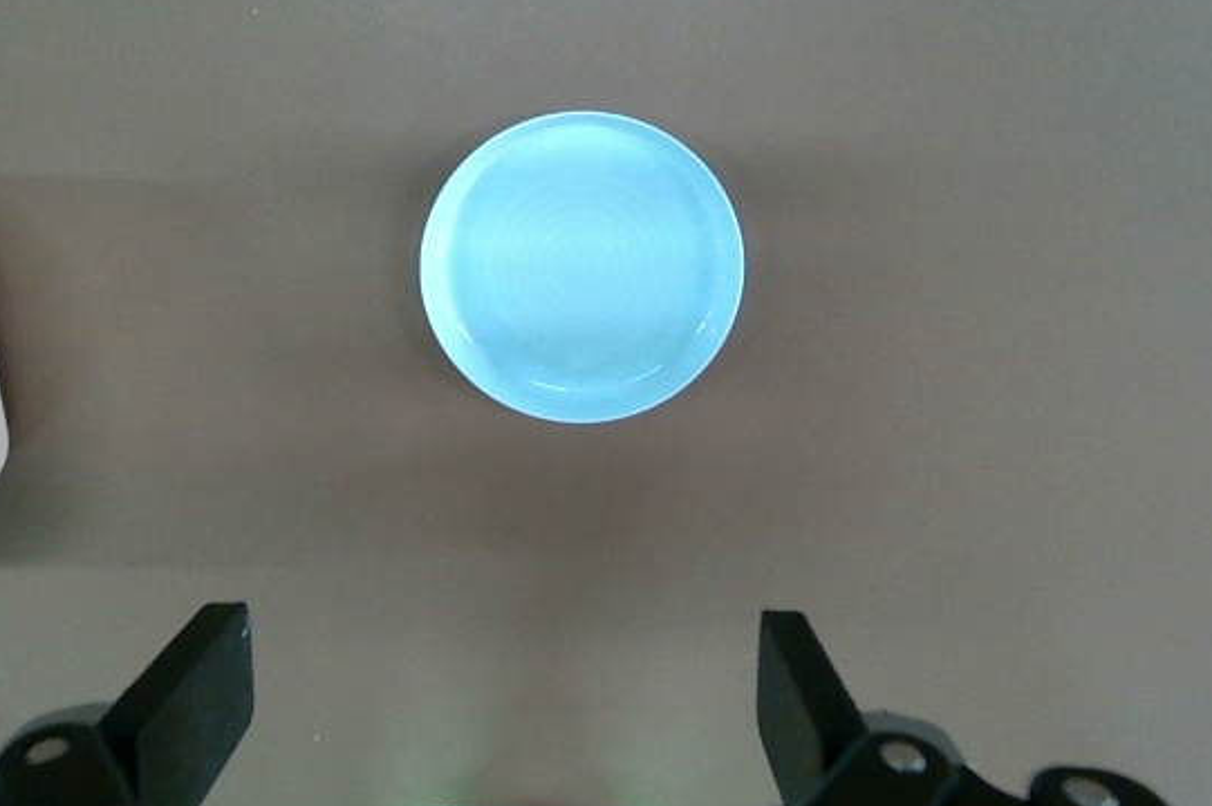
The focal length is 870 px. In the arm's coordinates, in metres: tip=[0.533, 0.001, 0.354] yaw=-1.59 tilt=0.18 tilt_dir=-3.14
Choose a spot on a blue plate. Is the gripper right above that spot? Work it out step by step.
Blue plate: pixel (581, 269)
Going straight down, the gripper lands at: (541, 238)
Gap right in the image ~ 0.022 m
Gap up in the image ~ -0.019 m
Image right, in the arm's axes = (cos(yaw), sin(yaw)) = (cos(-1.59), sin(-1.59)) = (-0.019, -1.000)
Image up, in the arm's axes = (-sin(yaw), cos(yaw)) = (1.000, -0.019)
Move = gap right * image right + gap up * image up = 0.022 * (-0.019, -1.000) + (-0.019) * (1.000, -0.019) = (-0.019, -0.022) m
New position = tip + move = (0.533, 0.001) + (-0.019, -0.022) = (0.514, -0.021) m
Distance to move = sqrt((-0.019)**2 + (-0.022)**2) = 0.029 m
Lined up (within 0.02 m)? 0.029 >= 0.02, so no
